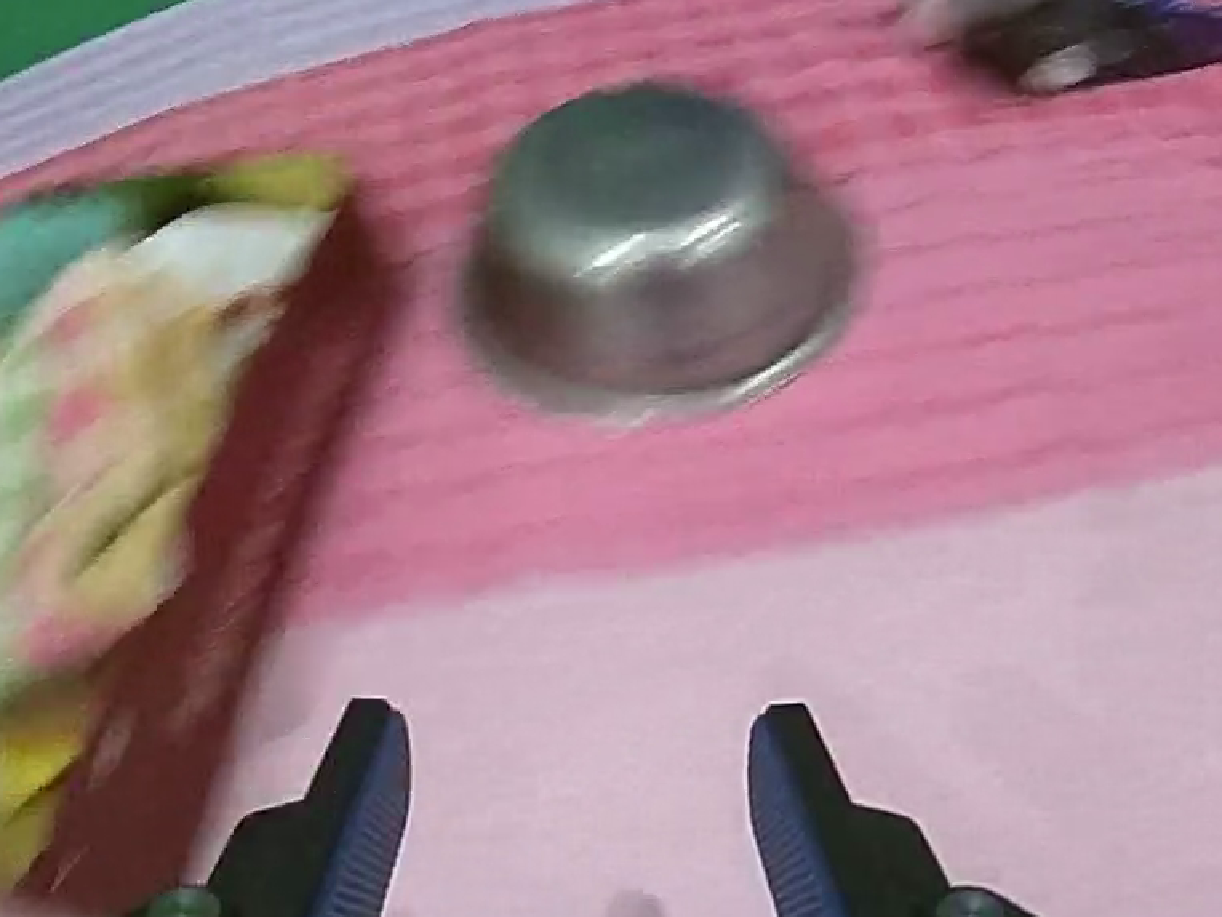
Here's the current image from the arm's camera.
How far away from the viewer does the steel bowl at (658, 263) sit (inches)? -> 9.8 inches.
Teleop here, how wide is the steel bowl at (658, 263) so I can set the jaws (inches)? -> 4.2 inches.
